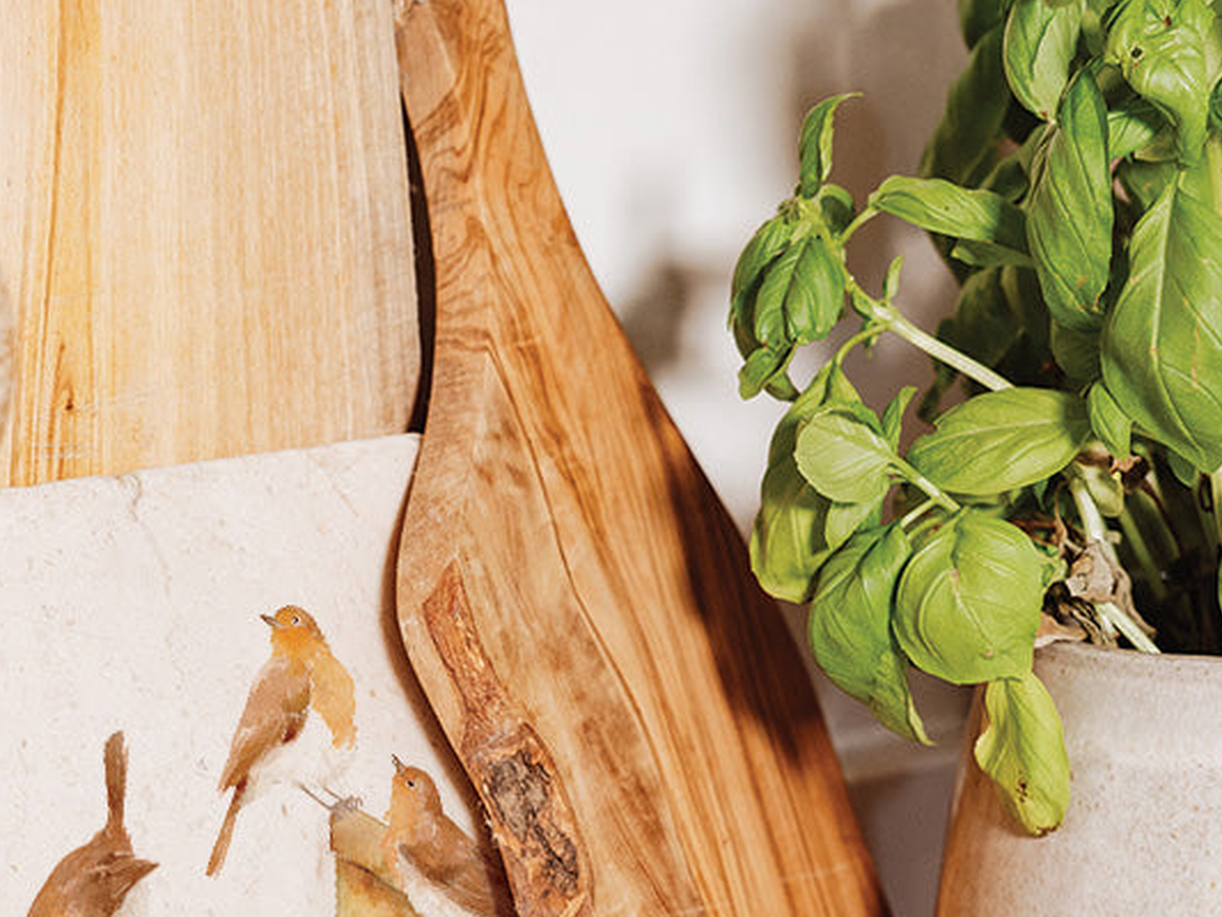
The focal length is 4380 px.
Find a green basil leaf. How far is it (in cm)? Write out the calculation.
Pixel: (1188, 331)
Opposite edges: (1184, 186), (1195, 468)
Apparent size = sqrt((1195 - 1184)^2 + (468 - 186)^2) = 282 px
Real size: about 5.9 cm
Depth = focal length * real size / apparent size = 4380 * 5.9 / 282 = 91.6 cm
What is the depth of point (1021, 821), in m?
1.004
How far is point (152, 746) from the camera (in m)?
0.932
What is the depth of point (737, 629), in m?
1.069
